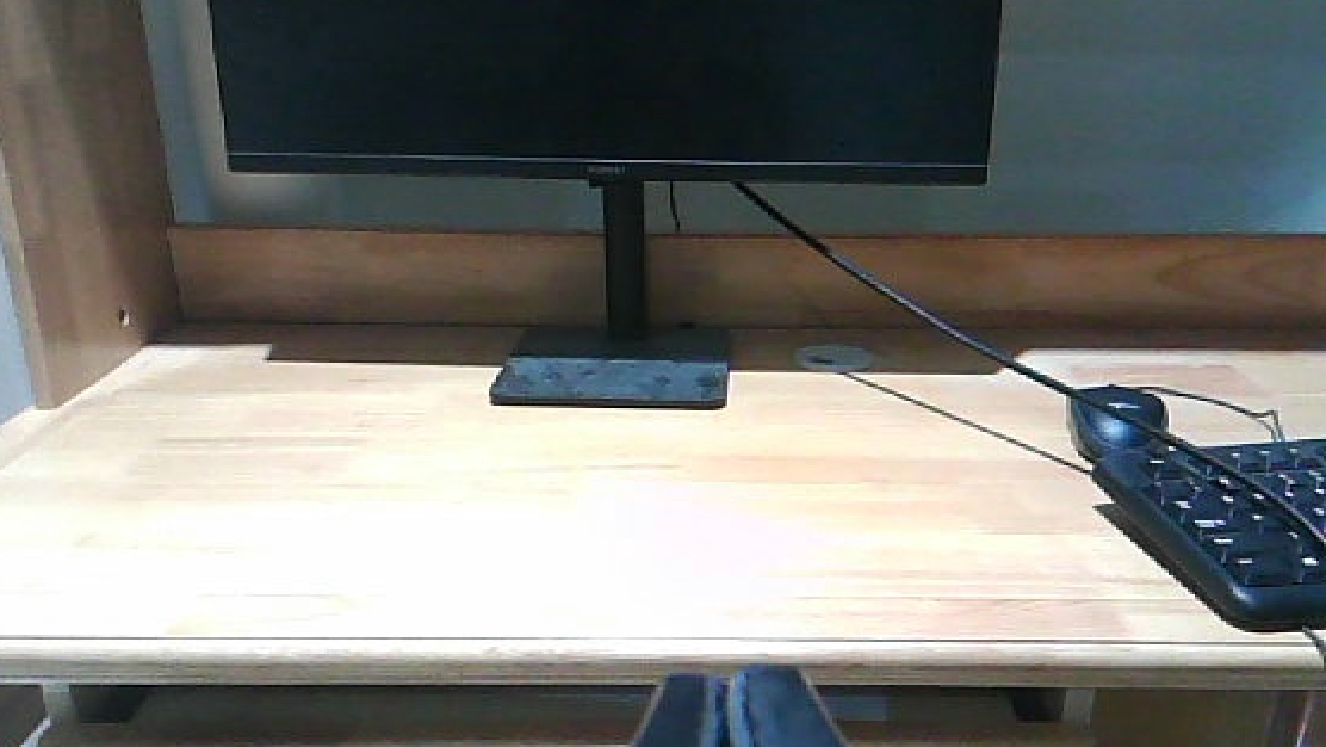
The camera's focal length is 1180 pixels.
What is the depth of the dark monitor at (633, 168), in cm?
83.3
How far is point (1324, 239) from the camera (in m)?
1.03
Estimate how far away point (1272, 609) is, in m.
0.58
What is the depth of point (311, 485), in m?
0.72
